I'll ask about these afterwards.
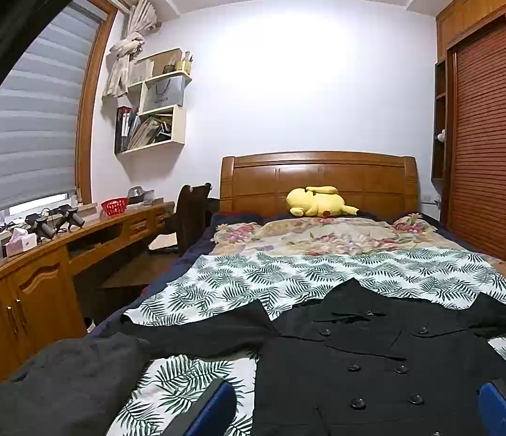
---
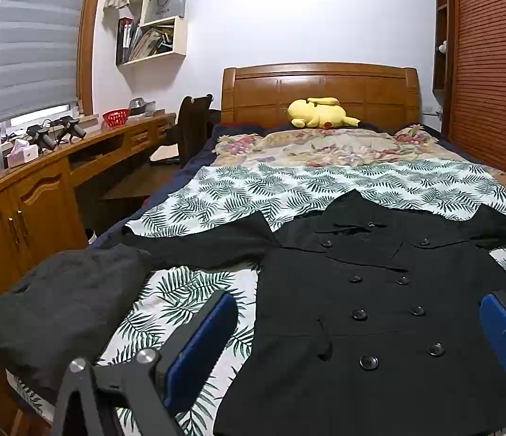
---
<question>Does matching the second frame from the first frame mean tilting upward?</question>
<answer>no</answer>
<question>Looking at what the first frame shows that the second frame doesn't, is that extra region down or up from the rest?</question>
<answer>up</answer>
